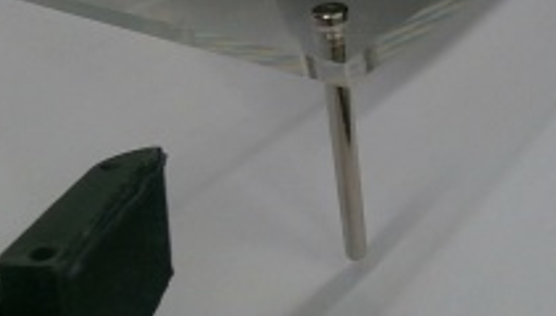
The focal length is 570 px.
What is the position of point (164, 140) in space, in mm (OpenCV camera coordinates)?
(-37, -6, 192)

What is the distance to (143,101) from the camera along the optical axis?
0.206 meters

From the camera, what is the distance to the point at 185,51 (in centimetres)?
22.8

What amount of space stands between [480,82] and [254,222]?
0.111 meters

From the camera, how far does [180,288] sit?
15.3 cm

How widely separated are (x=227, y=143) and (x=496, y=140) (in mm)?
93

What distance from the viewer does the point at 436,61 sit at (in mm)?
229

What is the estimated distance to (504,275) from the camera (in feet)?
0.515

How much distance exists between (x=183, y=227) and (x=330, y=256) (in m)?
0.043

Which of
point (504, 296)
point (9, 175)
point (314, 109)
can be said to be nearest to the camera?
point (504, 296)

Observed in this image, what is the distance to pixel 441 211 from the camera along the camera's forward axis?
6.82 inches

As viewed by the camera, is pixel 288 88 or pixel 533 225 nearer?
pixel 533 225

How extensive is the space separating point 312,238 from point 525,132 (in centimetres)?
9.1

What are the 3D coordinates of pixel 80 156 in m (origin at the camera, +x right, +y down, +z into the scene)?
(-0.063, -0.001, 0.186)

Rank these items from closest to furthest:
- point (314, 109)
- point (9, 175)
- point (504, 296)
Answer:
point (504, 296) < point (9, 175) < point (314, 109)

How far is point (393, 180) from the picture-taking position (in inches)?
7.16

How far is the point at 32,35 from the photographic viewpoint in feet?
0.760

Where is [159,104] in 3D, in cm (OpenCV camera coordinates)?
(-4.2, -1.9, 20.5)

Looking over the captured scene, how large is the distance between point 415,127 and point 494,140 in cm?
2.8

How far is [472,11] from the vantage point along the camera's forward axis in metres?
0.258

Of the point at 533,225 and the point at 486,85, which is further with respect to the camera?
the point at 486,85

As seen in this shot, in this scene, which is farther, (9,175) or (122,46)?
(122,46)

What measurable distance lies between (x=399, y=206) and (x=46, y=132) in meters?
0.117
